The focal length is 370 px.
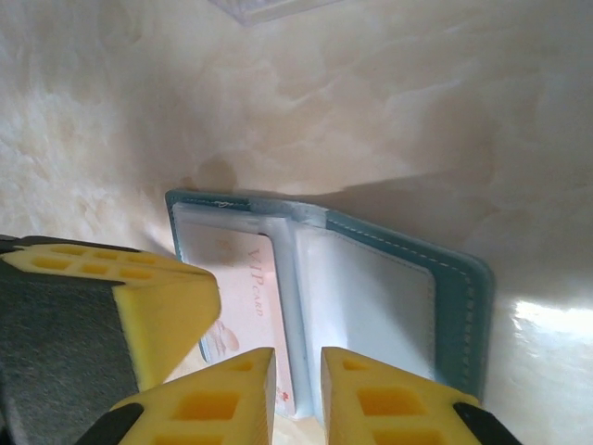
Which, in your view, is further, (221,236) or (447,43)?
(221,236)

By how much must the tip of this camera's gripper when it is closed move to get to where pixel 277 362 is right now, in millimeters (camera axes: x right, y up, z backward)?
(-9, -25, -68)

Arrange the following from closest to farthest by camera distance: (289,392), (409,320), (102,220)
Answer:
(409,320)
(289,392)
(102,220)

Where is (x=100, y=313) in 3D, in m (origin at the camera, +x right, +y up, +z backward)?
(-0.053, -0.024, -0.098)

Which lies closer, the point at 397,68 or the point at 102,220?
the point at 397,68

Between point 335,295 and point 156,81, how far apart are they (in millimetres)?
124

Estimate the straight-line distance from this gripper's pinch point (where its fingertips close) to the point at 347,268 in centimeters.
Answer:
4.7

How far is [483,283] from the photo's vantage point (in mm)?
104

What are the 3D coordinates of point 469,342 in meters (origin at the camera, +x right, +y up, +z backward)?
(0.053, -0.036, -0.112)

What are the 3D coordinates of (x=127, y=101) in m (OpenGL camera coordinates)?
(-0.086, 0.063, -0.184)

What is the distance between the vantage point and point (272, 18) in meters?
0.118

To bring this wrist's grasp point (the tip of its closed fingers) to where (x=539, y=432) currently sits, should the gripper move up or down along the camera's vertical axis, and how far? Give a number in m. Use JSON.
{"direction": "down", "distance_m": 0.027}

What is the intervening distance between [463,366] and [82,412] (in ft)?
0.374

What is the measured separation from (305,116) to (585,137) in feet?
0.252

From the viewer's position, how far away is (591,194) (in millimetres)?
83

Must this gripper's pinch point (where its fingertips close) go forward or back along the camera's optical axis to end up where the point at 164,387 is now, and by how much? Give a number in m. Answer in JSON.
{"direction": "back", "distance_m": 0.024}

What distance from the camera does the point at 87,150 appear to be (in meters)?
0.228

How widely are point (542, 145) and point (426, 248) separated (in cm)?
4.1

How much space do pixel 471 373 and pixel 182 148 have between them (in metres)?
0.147

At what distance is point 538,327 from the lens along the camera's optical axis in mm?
100

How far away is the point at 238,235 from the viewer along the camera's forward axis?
0.487ft

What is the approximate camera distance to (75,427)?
0.327ft

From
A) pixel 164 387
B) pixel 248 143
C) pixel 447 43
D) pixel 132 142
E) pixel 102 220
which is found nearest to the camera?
pixel 164 387

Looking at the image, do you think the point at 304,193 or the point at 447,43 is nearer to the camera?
the point at 447,43

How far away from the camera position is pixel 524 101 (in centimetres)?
8.5

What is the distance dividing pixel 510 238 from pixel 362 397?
2.37 inches

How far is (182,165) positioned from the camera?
0.566ft
